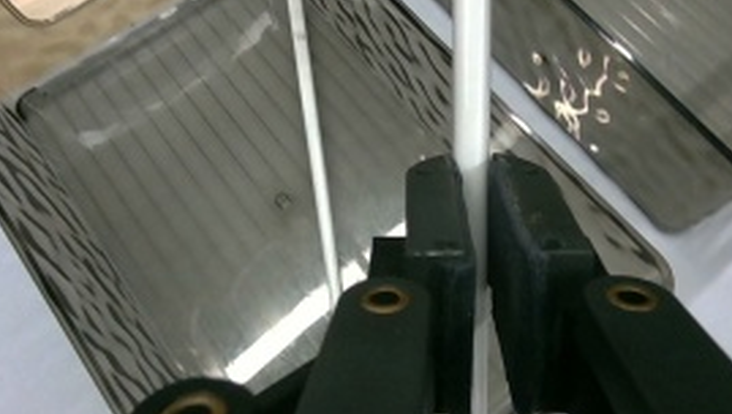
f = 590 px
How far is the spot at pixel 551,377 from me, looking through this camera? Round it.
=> 7 cm, roughly.
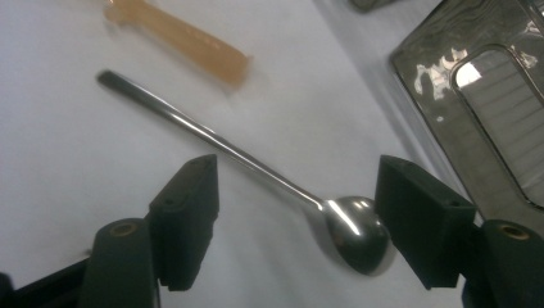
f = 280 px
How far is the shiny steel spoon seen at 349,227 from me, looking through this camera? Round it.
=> 15 cm, roughly.
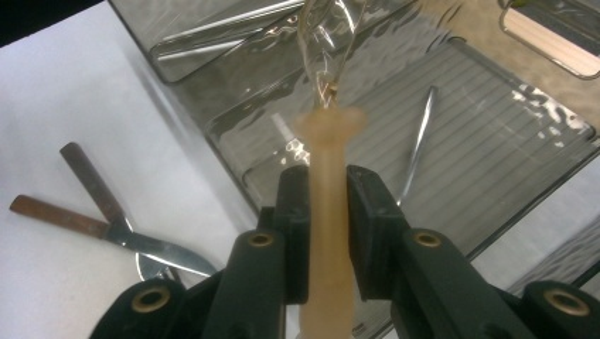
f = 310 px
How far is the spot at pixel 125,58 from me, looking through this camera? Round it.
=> 34 cm, roughly.
